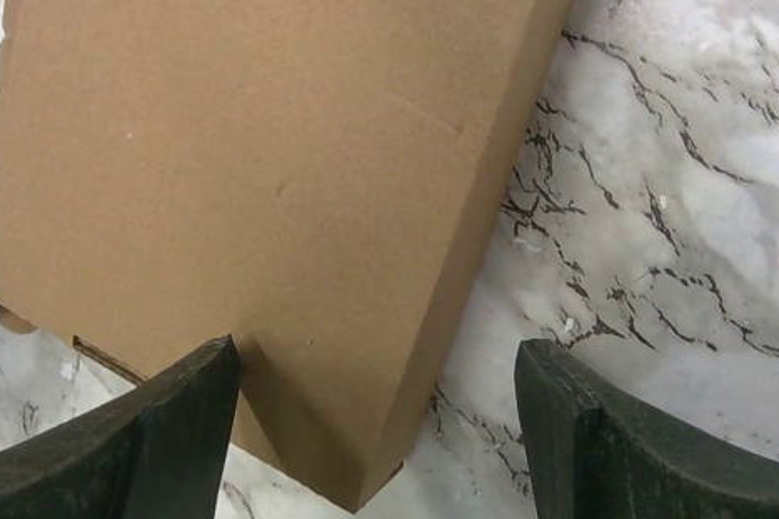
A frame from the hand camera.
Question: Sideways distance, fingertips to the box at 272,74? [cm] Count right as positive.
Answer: -2.2

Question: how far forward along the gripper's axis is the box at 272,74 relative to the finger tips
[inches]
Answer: 1.7

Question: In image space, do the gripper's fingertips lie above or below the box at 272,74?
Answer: below

